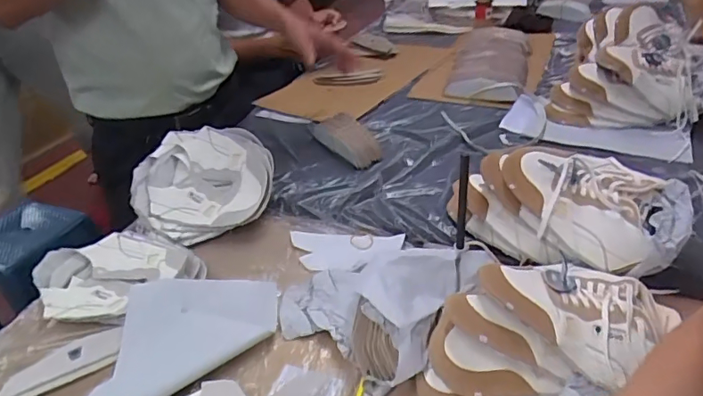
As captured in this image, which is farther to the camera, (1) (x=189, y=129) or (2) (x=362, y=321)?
(1) (x=189, y=129)

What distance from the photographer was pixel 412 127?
1.078m

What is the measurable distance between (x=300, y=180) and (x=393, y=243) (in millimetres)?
228

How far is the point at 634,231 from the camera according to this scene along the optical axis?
62.7cm

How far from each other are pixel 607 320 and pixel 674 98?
0.627 metres

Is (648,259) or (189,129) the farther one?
(189,129)

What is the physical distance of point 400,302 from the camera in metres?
0.610

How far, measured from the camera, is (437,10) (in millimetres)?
1665

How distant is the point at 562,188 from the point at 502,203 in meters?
0.080

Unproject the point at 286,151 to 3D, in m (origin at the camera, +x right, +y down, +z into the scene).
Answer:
(-0.130, -0.094, 1.021)

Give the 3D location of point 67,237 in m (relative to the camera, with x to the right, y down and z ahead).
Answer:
(-0.776, 0.108, 1.396)

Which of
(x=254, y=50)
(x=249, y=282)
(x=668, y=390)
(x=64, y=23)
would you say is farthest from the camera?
(x=254, y=50)

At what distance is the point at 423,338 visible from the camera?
59.6 cm

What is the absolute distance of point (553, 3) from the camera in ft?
5.508

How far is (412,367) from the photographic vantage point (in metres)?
0.573

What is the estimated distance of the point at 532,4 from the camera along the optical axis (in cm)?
164.4

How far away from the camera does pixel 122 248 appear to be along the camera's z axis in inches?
33.30

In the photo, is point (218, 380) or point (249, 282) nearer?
point (218, 380)

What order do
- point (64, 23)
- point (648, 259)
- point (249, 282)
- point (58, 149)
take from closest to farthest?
point (648, 259), point (249, 282), point (64, 23), point (58, 149)

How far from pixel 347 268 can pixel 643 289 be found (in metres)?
0.389

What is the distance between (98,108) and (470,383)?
0.814 meters

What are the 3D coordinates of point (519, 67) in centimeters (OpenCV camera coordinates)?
(41.8, -32.5, 127.2)

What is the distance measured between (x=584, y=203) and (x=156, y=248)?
65.1 centimetres
